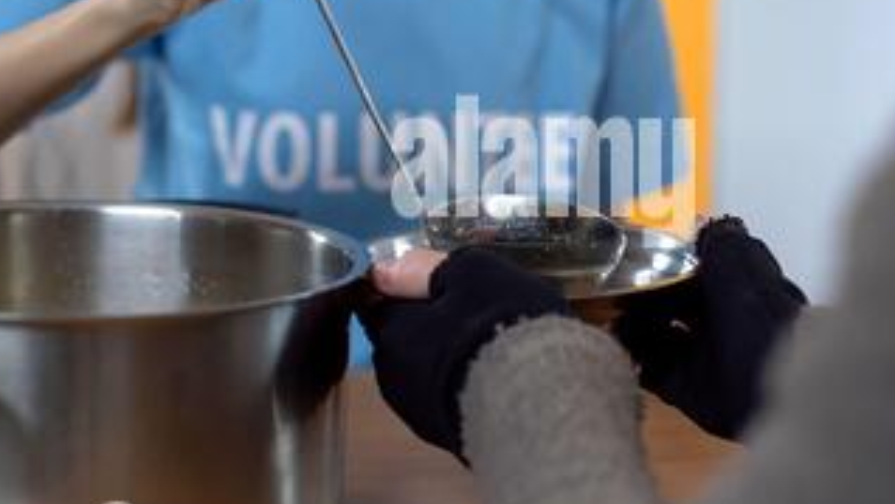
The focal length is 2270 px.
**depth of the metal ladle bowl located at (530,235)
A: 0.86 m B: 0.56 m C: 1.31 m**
C: 1.31 m

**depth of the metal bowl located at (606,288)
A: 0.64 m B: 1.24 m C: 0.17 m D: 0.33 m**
B: 1.24 m

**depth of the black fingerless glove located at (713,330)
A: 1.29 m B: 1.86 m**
A: 1.29 m

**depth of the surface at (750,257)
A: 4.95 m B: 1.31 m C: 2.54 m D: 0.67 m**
B: 1.31 m

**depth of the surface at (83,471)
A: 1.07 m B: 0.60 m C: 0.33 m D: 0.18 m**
A: 1.07 m

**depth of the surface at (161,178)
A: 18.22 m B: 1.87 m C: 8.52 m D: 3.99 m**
B: 1.87 m

